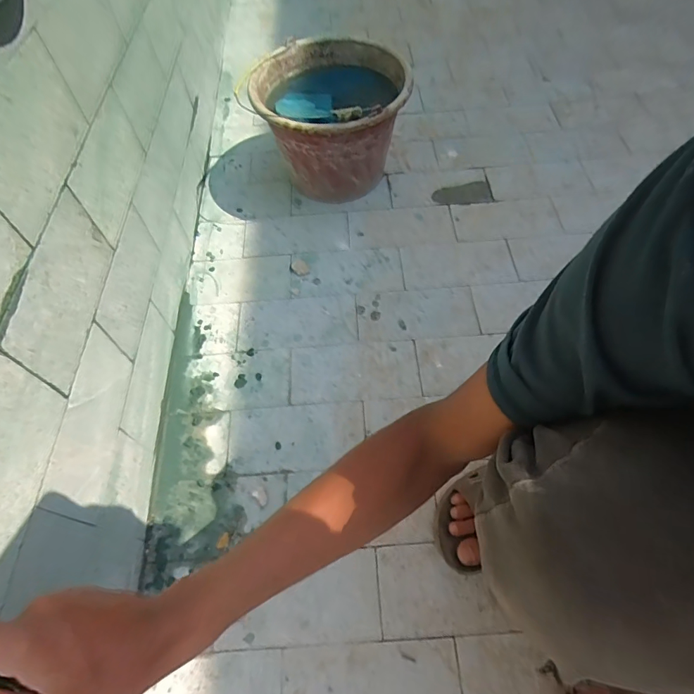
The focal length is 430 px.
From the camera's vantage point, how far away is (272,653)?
499 mm

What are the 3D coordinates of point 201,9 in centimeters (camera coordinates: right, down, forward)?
(-32.3, -75.1, 95.3)

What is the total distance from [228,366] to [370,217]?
15.69 inches

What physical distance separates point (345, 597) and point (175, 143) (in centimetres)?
76.9

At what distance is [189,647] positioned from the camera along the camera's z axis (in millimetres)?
279

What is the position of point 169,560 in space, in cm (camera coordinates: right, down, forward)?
(-23.0, 27.7, 55.4)

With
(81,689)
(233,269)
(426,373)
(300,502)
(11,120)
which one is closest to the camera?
(81,689)

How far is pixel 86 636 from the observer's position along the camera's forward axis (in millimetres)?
258

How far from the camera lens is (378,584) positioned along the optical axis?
529mm

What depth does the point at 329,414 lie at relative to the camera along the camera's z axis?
0.642m

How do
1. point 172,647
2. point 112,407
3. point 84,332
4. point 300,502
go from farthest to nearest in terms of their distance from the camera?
point 112,407 → point 84,332 → point 300,502 → point 172,647

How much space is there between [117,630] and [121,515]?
27.6 centimetres

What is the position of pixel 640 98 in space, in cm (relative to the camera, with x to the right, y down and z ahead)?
(64.5, -54.5, 94.2)

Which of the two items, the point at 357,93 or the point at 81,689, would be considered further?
the point at 357,93

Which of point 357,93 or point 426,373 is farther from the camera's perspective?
point 357,93

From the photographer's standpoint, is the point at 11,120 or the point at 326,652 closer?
the point at 11,120

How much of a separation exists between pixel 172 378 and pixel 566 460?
608 millimetres

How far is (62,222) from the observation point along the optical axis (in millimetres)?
437

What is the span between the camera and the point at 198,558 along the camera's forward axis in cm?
55.6

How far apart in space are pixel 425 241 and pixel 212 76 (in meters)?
0.669

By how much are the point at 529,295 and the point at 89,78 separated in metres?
0.701

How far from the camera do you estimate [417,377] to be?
66.8 centimetres

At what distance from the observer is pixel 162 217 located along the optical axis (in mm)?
692
